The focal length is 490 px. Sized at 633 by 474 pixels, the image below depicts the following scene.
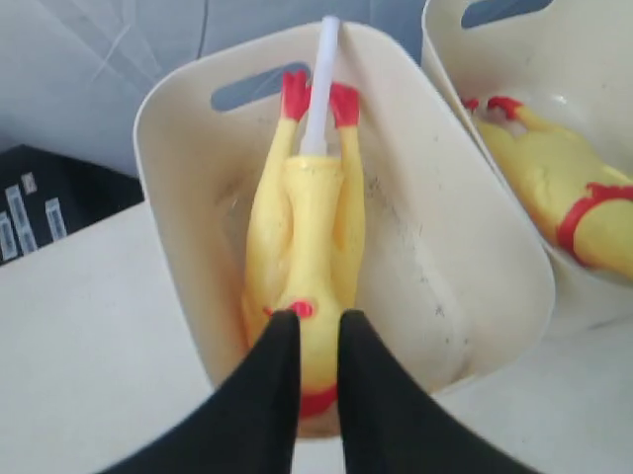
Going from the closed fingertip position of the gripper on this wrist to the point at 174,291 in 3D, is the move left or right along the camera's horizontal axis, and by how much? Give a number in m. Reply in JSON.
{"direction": "left", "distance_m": 0.071}

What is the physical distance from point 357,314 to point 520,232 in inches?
6.60

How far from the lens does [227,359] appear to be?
25.6cm

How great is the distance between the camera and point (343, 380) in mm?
100

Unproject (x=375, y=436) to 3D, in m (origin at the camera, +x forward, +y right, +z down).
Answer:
(0.068, 0.008, 0.031)

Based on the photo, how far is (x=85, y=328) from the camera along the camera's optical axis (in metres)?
0.39

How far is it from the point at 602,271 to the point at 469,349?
0.13m

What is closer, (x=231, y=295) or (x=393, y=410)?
(x=393, y=410)

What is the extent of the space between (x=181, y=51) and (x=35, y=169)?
1.138 ft

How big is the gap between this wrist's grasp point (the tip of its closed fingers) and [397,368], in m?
0.03

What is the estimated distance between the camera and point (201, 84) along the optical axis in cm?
31.8

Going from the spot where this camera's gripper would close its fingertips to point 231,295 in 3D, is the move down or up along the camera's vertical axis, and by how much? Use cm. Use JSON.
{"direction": "down", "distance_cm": 2.4}

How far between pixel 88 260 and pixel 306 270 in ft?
0.71

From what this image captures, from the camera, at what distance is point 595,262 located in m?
0.25

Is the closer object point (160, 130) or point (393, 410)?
point (393, 410)

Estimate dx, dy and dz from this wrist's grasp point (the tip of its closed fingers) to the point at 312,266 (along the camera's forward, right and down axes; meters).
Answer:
(0.182, -0.004, 0.000)

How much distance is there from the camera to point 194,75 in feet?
1.02

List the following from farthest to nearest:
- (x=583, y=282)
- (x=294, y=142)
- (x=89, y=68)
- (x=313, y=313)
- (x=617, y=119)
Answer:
(x=89, y=68)
(x=617, y=119)
(x=294, y=142)
(x=313, y=313)
(x=583, y=282)

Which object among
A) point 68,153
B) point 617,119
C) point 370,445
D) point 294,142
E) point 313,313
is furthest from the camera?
point 68,153

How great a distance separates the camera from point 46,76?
46.8 centimetres

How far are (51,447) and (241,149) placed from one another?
0.831 feet

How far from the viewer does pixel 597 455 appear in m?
0.32

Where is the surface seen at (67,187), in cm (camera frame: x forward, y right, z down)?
(68.7, -34.6, -3.9)

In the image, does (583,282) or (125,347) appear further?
(125,347)

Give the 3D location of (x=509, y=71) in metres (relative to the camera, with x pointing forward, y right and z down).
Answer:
(0.435, 0.172, -0.127)

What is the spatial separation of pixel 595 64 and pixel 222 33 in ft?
1.13

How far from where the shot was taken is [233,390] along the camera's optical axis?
8.0cm
